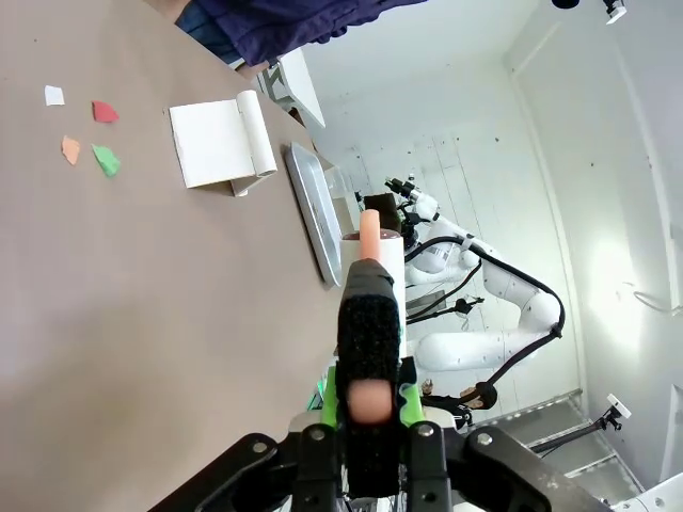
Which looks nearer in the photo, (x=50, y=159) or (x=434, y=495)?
(x=434, y=495)

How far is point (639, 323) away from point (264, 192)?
379.6 centimetres

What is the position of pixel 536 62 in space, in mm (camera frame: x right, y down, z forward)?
(2140, -2133, 3308)

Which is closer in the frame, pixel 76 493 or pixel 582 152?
pixel 76 493

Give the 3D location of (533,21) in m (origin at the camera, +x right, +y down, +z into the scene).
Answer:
(2.049, -2.492, 3.047)

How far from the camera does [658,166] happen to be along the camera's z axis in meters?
2.212

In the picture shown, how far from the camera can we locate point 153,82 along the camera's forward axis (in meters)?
0.400

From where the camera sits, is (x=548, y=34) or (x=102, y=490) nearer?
(x=102, y=490)

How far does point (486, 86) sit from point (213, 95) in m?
4.208

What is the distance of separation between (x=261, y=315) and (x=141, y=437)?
11.55 inches

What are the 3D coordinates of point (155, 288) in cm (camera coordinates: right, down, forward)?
(-16.7, 2.3, 33.6)

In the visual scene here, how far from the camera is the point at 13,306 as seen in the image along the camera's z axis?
0.596 ft

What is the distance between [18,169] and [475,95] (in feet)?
14.760

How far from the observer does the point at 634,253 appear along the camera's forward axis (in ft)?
9.081

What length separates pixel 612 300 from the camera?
323.5 centimetres

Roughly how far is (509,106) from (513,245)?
1608 mm

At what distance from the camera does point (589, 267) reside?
3522 mm

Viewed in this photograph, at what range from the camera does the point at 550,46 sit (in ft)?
9.785

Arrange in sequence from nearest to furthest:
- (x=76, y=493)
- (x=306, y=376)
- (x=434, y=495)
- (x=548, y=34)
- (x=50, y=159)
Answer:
(x=434, y=495) → (x=76, y=493) → (x=50, y=159) → (x=306, y=376) → (x=548, y=34)

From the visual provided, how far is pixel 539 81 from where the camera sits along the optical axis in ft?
11.164

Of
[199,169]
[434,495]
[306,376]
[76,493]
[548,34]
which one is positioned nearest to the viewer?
[434,495]

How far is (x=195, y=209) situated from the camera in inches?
17.69

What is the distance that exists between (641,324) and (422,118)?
3.131 m
